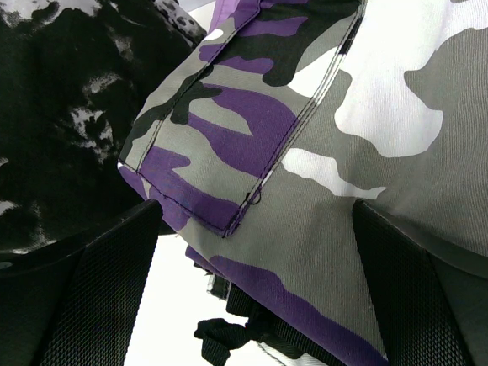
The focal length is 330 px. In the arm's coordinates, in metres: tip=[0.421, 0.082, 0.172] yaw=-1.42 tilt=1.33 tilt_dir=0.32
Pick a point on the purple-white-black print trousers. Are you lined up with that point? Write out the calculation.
Purple-white-black print trousers: at (366, 130)
Going straight down, the gripper lands at: (272, 209)
Error right in the image ≈ 0.048 m
Error up in the image ≈ 0.031 m
Image right, in the arm's axes = (cos(yaw), sin(yaw)) = (cos(-1.42), sin(-1.42)) = (0.150, -0.989)
Image up, in the arm's axes = (-sin(yaw), cos(yaw)) = (0.989, 0.150)
Move = error right · image right + error up · image up = 0.048 · (0.150, -0.989) + 0.031 · (0.989, 0.150) = (0.038, -0.043) m
New position = tip + move = (0.421, 0.082) + (0.038, -0.043) = (0.459, 0.039) m
Distance to move = √(0.038² + (-0.043)²) = 0.057 m
Lined up (within 0.02 m)? 0.057 ≥ 0.02, so no
